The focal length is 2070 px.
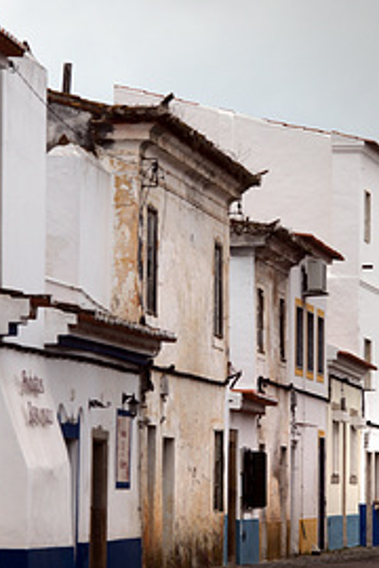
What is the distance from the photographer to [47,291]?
25424 millimetres

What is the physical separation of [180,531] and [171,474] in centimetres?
105

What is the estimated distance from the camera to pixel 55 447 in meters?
23.1

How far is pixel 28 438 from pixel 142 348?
547cm

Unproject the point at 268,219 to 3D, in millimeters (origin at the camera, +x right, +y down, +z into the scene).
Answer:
(1899, -1544, 49652)

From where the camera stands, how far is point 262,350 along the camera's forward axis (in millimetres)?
40482

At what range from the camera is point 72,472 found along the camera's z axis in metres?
24.5

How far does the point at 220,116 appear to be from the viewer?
1850 inches

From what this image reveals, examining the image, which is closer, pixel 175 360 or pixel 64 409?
pixel 64 409

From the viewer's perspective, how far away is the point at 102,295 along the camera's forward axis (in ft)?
94.9

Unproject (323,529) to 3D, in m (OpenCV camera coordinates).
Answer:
(3.05, 5.60, 47.08)

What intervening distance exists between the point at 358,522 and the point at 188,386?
19701 mm

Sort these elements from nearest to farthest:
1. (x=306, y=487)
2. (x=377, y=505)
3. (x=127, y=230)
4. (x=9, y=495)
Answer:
1. (x=9, y=495)
2. (x=127, y=230)
3. (x=306, y=487)
4. (x=377, y=505)

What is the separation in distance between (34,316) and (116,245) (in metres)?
7.73

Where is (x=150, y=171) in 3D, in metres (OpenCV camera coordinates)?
(-0.57, -1.65, 30.31)

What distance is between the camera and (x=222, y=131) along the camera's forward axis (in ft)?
154

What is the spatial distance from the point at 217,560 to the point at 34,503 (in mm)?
13915

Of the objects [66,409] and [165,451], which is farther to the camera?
[165,451]

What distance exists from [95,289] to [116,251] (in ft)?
4.43

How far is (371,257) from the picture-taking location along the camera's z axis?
5253cm

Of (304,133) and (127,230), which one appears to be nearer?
(127,230)

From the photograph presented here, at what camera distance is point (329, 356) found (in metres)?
47.8

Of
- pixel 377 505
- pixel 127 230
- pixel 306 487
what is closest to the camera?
pixel 127 230
